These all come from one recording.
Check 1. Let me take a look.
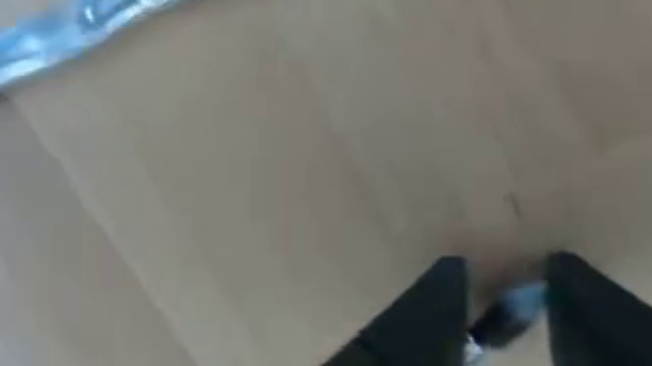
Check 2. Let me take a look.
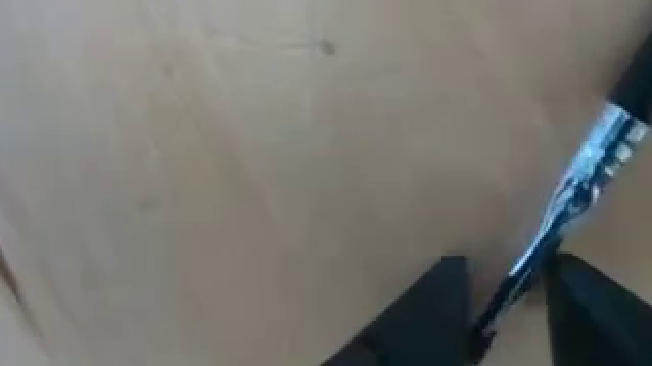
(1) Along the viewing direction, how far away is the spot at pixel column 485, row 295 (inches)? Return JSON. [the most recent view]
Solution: {"value_in": 4.0}
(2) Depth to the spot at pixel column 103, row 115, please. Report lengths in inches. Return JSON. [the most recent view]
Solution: {"value_in": 4.0}
